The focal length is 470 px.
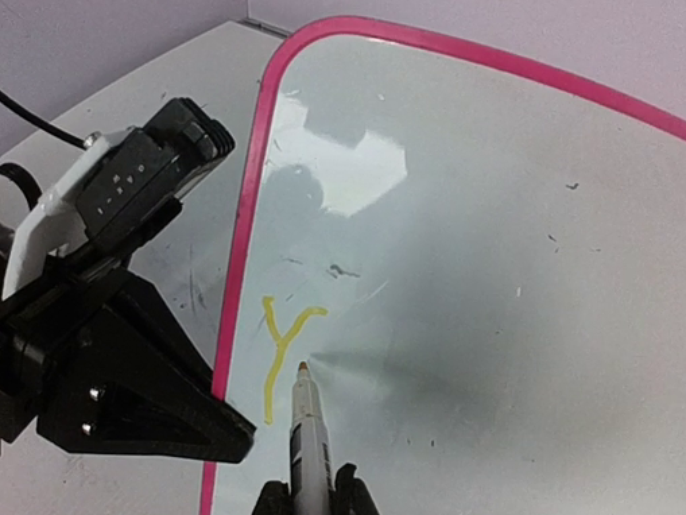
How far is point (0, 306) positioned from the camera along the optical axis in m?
0.13

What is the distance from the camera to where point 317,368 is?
166mm

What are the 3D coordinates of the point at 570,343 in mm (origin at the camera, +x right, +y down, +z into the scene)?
(79, 29, 146)

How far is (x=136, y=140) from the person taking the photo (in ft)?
0.42

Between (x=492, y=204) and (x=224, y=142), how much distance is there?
90 mm

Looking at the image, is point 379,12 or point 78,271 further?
point 379,12

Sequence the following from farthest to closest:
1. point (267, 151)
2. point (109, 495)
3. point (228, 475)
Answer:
point (109, 495), point (228, 475), point (267, 151)

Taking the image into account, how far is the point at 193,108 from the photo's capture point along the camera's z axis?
14.1 cm

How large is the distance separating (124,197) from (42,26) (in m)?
0.50

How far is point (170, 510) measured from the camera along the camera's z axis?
259 millimetres

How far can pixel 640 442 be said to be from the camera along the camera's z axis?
0.497ft

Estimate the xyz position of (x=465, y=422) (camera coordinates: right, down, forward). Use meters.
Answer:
(0.046, 0.061, 0.163)

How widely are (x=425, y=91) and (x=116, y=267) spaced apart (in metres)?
0.15

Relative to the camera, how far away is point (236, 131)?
47.5cm

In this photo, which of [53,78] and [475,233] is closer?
[475,233]

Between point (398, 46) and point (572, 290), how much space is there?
0.308 feet

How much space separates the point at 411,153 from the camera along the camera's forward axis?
137 mm

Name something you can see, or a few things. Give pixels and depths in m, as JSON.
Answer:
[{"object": "marker", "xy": [309, 434], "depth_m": 0.109}, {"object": "whiteboard", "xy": [523, 252], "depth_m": 0.140}]
